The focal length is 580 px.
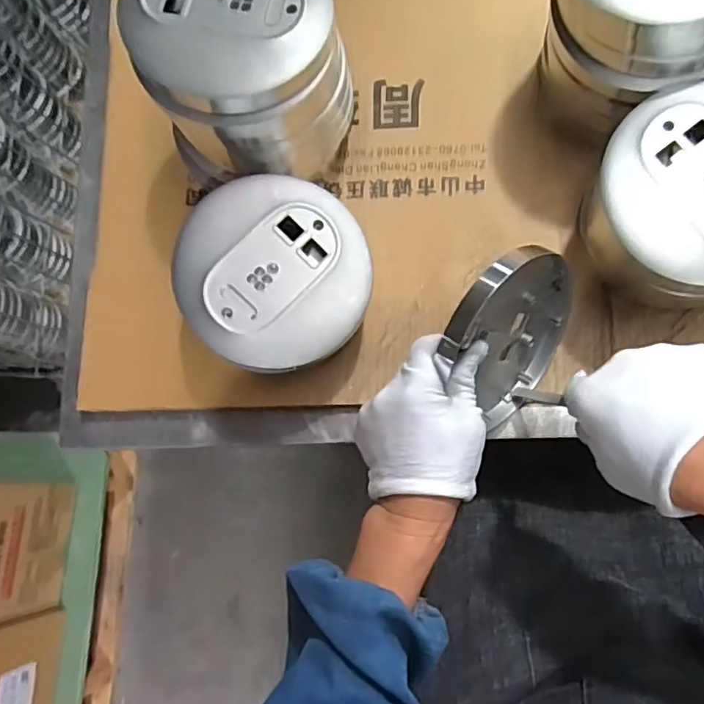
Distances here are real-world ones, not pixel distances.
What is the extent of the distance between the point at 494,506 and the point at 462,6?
1.411 feet

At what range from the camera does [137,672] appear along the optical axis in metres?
1.135

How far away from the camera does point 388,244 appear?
47.2 centimetres

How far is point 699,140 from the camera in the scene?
13.49 inches

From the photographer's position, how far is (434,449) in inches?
12.96

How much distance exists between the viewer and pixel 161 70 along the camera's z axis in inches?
15.75

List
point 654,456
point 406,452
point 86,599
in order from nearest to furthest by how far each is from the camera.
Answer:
point 654,456 → point 406,452 → point 86,599

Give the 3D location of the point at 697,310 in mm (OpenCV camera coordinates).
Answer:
(263, -31, 405)

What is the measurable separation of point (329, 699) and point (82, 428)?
12.47 inches

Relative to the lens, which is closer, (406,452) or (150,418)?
(406,452)

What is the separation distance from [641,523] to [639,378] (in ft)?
0.913

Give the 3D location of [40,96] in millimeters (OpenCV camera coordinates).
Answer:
(-539, -449, 1154)

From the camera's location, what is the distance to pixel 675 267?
0.342m

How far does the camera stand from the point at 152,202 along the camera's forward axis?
1.739 feet

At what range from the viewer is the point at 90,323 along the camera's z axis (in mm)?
515

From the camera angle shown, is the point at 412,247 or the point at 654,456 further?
the point at 412,247

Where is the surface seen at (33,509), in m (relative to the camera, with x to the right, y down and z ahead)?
(-0.513, 0.264, 1.025)

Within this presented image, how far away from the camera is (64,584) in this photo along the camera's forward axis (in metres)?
1.071

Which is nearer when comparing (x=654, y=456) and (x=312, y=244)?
(x=654, y=456)

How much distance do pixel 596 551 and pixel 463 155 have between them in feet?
1.171

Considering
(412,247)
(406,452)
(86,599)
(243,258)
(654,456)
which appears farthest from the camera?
(86,599)

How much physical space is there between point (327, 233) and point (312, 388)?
0.123 m

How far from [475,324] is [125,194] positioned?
340 mm
